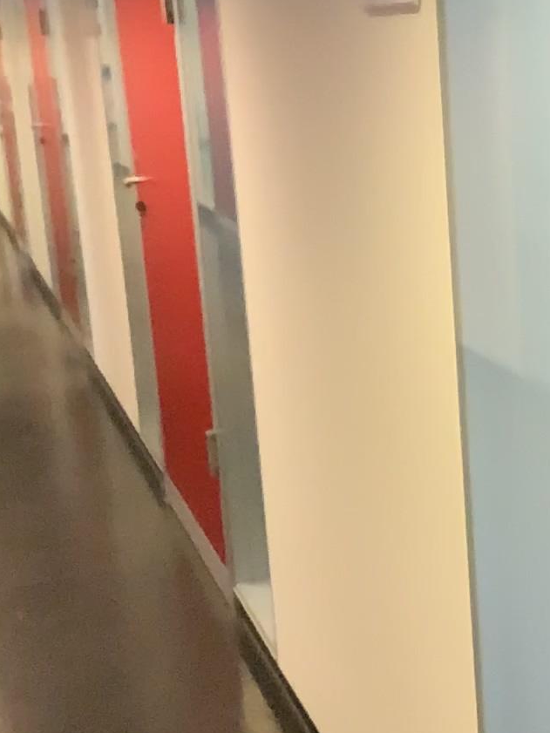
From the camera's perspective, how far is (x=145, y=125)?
13.1ft

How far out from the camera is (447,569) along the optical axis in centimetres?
194

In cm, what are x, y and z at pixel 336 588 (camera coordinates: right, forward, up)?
(11, 257, -40)

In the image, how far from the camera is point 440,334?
1.83m

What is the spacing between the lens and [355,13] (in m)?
2.00

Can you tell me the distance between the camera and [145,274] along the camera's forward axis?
4.39m

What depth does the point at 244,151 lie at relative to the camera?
2.83m

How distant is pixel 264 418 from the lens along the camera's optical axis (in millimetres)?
3042

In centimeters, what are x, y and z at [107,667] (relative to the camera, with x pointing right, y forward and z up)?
(-40, 342, -71)

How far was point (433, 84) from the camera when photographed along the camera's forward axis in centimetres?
172

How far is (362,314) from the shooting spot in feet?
7.21
